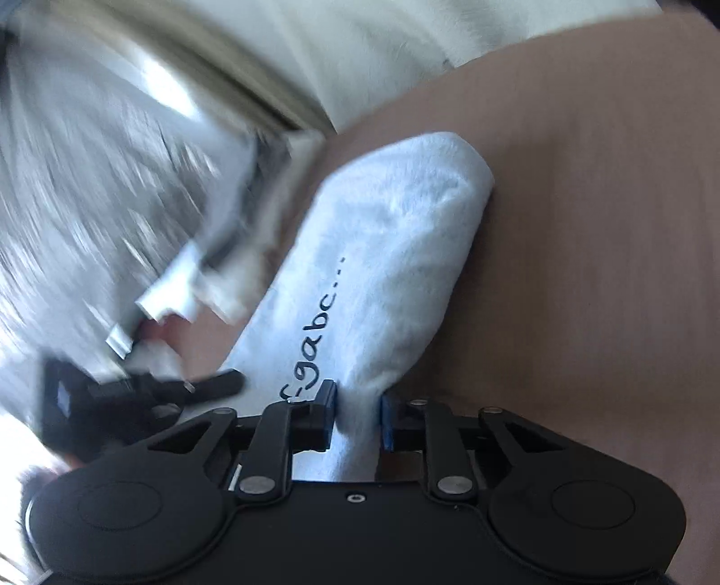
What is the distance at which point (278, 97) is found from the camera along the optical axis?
3.332ft

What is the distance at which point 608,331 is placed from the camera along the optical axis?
0.131 metres

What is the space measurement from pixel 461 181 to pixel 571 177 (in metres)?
0.092

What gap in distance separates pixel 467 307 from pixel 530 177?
11.1cm

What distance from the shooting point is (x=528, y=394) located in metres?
0.149

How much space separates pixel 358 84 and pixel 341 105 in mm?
94

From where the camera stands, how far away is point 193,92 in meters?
0.826

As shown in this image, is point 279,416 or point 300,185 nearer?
point 279,416

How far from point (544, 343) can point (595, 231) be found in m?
0.076

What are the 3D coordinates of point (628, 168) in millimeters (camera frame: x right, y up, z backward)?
(176, 95, -149)

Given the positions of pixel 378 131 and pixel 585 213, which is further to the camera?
pixel 378 131

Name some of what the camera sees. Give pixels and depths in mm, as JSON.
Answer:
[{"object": "crinkled silver sheet", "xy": [90, 202], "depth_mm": 734}, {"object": "white bedcover", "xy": [405, 49], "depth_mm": 528}]

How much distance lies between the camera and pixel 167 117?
884 mm

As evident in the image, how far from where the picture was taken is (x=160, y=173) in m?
0.894

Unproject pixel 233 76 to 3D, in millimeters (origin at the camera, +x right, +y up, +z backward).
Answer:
(-444, 858, -931)

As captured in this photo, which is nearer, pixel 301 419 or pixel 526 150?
pixel 301 419

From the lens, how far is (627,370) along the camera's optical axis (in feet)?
0.380

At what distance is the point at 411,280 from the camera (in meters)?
0.145
